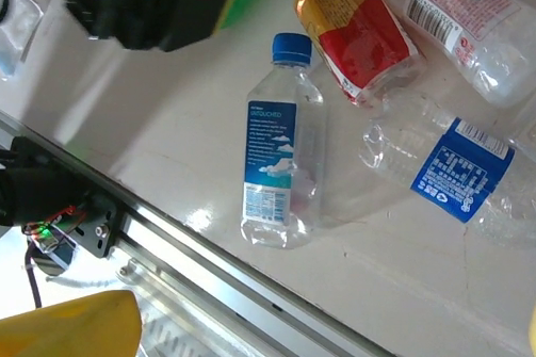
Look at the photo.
Is the blue-capped bottle at (287, 109) found on the right side of the jaws from the camera's view?
Nope.

Measure the sideways offset of the dark blue label at (467, 163) from the jaws. [inches]
Right 3.1 inches.

I need the approach-axis distance from the fingertips to the blue-capped bottle at (287, 109). [inches]
8.6 inches.

